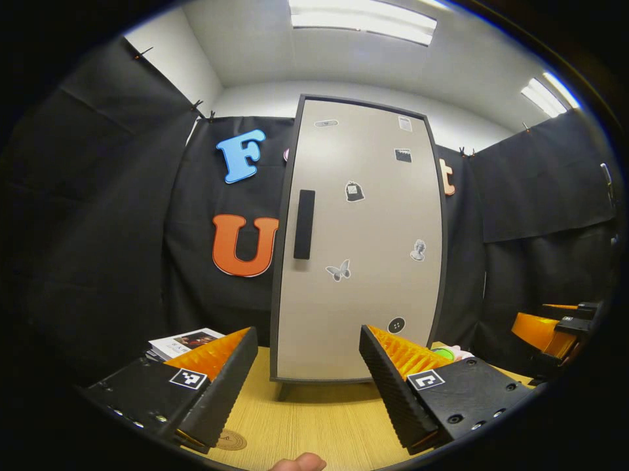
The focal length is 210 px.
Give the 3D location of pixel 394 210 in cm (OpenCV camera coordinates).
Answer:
(17.9, -6.4, 44.0)

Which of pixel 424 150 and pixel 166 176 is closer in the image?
pixel 424 150

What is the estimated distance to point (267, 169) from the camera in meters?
0.98

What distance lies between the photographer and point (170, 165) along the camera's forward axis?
76.0 centimetres

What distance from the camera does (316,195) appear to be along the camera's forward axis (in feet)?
1.41

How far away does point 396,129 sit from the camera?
0.47 metres

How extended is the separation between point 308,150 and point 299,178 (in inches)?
3.45

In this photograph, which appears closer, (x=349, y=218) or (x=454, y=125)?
(x=349, y=218)

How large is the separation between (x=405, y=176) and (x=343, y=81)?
5.152 ft

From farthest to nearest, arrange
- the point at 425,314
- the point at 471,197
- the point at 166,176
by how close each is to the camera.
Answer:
the point at 471,197, the point at 166,176, the point at 425,314

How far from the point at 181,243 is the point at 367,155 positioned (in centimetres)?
82.7

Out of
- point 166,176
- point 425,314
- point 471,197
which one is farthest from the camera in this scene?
point 471,197

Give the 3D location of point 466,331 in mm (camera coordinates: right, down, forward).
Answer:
(902, 652, 873)

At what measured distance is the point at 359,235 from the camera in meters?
0.43

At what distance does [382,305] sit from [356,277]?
9.5cm

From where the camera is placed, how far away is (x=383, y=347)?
0.360 feet

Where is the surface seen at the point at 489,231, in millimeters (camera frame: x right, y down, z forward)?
(1022, -26, 906)

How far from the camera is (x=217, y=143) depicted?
95.7 centimetres

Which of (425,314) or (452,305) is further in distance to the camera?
(452,305)

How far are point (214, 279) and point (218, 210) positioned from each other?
0.35 metres

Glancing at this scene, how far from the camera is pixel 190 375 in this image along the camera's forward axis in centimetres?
6.4

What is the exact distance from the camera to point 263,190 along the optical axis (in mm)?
949

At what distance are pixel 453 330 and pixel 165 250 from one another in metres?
1.56
